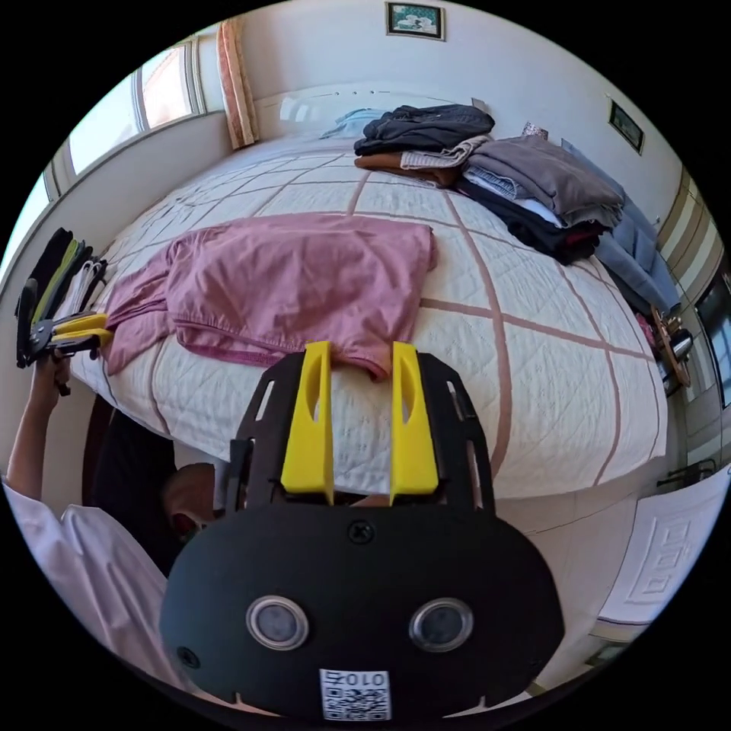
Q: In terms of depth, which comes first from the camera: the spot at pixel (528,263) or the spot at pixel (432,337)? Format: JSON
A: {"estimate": "spot at pixel (432,337)"}
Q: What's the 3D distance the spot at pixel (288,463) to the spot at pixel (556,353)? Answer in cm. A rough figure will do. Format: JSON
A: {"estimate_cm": 27}
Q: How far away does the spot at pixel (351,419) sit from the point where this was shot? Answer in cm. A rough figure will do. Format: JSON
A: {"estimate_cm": 17}
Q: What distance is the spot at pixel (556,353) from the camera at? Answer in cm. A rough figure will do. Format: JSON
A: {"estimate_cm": 18}
